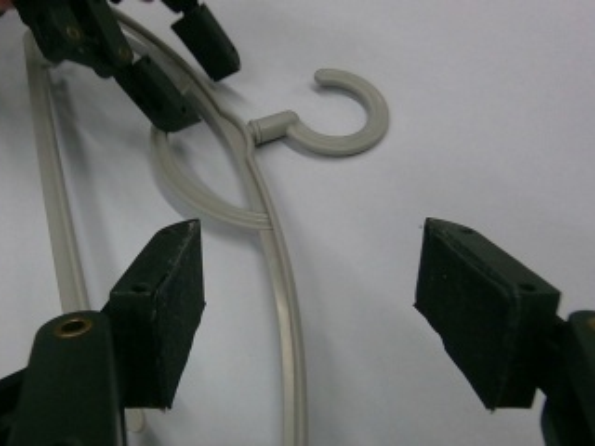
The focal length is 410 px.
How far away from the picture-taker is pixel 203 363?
158 mm

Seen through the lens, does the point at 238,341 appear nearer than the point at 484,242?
No

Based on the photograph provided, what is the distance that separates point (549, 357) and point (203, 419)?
0.392ft

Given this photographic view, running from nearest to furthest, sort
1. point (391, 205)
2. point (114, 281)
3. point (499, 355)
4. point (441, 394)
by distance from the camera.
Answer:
point (499, 355)
point (441, 394)
point (114, 281)
point (391, 205)

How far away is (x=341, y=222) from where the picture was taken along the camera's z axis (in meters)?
0.195

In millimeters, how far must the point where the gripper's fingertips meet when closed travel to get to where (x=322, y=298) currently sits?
67

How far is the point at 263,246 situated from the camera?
0.609ft

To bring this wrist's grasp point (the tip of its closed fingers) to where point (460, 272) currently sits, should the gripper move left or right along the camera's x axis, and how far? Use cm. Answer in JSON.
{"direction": "right", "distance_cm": 3.1}

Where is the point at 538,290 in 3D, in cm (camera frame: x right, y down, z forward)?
(4.1, 1.2, 7.1)

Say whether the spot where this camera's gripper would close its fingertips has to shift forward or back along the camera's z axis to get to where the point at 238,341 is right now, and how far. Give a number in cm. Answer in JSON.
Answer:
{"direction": "forward", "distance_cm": 5.1}

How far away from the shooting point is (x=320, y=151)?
217 mm

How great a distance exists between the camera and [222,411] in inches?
5.85

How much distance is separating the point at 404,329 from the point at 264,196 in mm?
88

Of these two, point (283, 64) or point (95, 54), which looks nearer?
point (95, 54)

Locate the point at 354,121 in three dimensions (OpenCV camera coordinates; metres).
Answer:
(0.032, -0.057, 0.231)

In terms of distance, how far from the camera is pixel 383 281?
0.178 meters

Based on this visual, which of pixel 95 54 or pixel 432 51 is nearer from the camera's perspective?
pixel 95 54

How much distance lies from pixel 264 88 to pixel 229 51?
0.032 meters

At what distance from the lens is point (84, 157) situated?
0.218 meters

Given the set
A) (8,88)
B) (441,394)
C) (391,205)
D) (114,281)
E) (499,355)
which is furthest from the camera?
(8,88)

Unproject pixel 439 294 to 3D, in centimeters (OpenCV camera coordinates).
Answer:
(3.3, 1.6, 9.5)

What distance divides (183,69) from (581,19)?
268 mm

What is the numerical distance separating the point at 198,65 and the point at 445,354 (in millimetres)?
219

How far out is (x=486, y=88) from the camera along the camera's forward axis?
245mm

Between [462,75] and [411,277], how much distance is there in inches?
5.70

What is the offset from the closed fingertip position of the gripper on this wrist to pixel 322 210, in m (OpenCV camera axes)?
(0.009, -0.012, 0.086)

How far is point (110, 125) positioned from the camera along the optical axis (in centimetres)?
23.1
